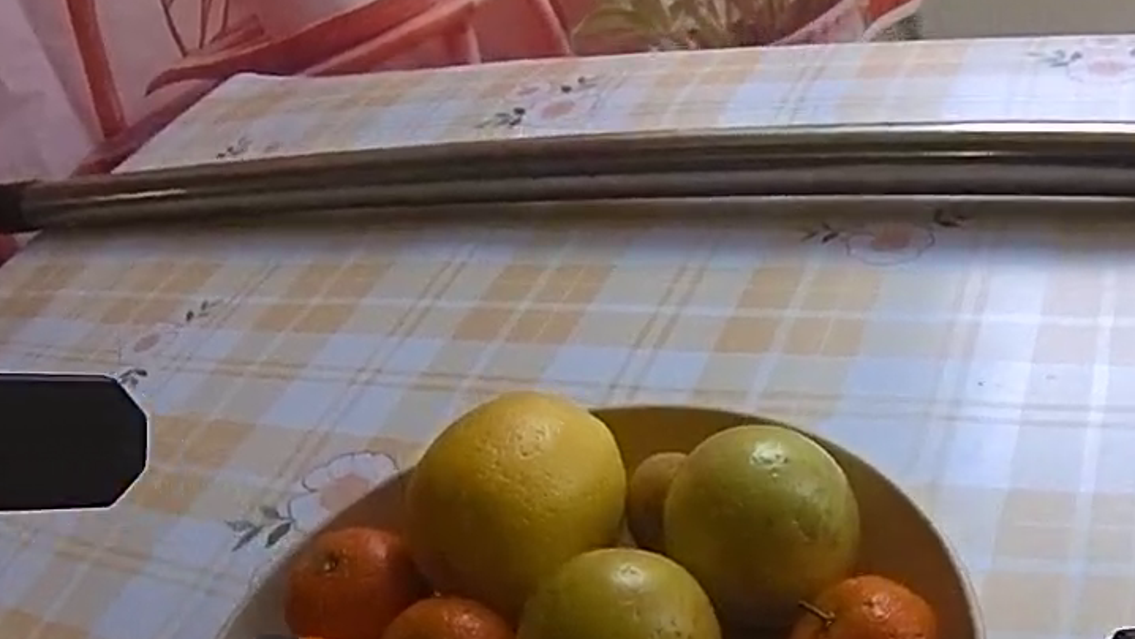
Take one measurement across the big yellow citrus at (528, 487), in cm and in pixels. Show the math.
Actual span: about 5.8 cm
Edge pixels: (419, 563), (610, 431)
Span in the image = sqrt((610 - 419)^2 + (563 - 431)^2) = 232 px
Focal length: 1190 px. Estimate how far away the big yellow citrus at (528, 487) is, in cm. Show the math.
Distance from the camera = focal length * actual span / span in the image = 1190 * 5.8 / 232 = 29.8 cm
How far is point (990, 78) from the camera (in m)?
0.51
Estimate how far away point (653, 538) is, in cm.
29.1
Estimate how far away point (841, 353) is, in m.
0.37
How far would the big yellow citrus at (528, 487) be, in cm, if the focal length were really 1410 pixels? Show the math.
Distance from the camera = focal length * actual span / span in the image = 1410 * 5.8 / 232 = 35.2 cm
